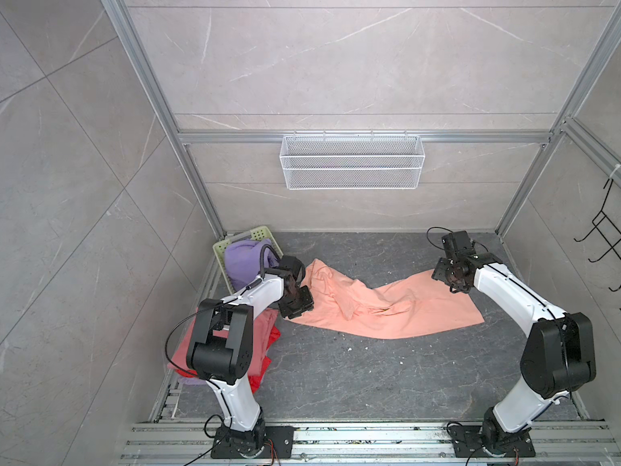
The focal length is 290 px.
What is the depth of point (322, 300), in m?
1.005
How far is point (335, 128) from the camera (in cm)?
92.3
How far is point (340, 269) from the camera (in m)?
1.109
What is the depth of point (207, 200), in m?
1.108
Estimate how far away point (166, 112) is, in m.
0.857
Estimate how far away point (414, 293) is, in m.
1.029
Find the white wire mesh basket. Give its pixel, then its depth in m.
(309, 166), 0.953 m
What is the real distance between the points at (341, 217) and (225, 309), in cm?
74.7
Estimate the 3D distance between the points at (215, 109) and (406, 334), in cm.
90.5
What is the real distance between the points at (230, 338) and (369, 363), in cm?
50.3
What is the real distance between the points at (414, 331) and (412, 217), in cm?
48.1
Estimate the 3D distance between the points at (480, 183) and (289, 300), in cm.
80.9
